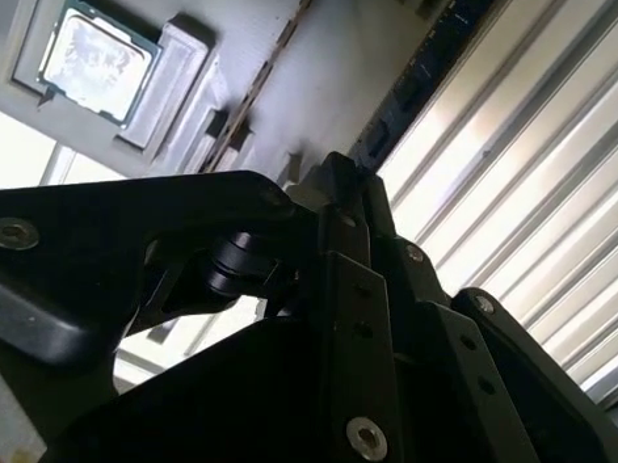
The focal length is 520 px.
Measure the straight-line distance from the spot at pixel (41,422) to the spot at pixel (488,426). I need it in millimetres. 56 millimetres
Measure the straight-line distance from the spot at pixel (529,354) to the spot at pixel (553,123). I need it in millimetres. 147 millimetres
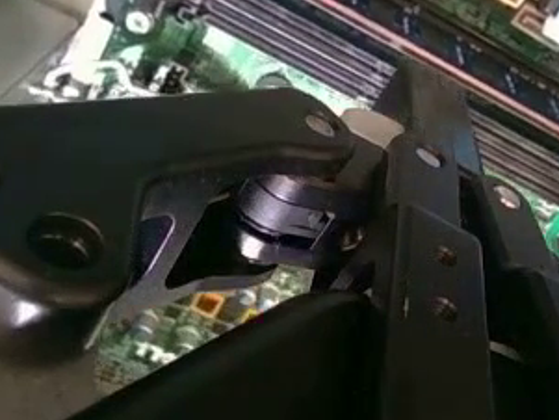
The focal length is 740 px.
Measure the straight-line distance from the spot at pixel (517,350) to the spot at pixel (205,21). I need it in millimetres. 144 millimetres
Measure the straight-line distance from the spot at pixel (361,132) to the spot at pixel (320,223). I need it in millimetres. 23 millimetres
